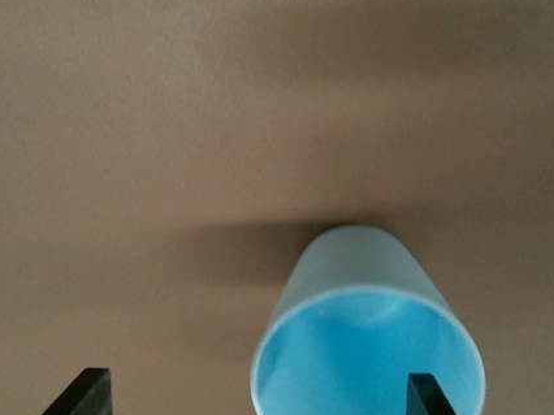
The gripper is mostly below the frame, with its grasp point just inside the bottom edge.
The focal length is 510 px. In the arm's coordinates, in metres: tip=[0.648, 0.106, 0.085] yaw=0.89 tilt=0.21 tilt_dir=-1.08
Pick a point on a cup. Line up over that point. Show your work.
Cup: pixel (366, 344)
Going straight down, the gripper lands at: (263, 378)
Gap right in the picture: about 0.039 m
Gap up in the picture: about -0.026 m (measured in the arm's xy plane; from this camera angle, the point appears above the landing spot)
Picture right, in the arm's axes = (cos(yaw), sin(yaw)) = (cos(0.89), sin(0.89)) = (0.629, 0.777)
Picture up, in the arm's axes = (-sin(yaw), cos(yaw)) = (-0.777, 0.629)
Move = gap right * picture right + gap up * picture up = 0.039 * (0.629, 0.777) + (-0.026) * (-0.777, 0.629) = (0.045, 0.014) m
Goal = tip + move = (0.648, 0.106) + (0.045, 0.014) = (0.693, 0.120) m
Length of the move = sqrt(0.045^2 + 0.014^2) = 0.047 m
Lined up before the move (within 0.02 m)? 0.047 >= 0.02, so no
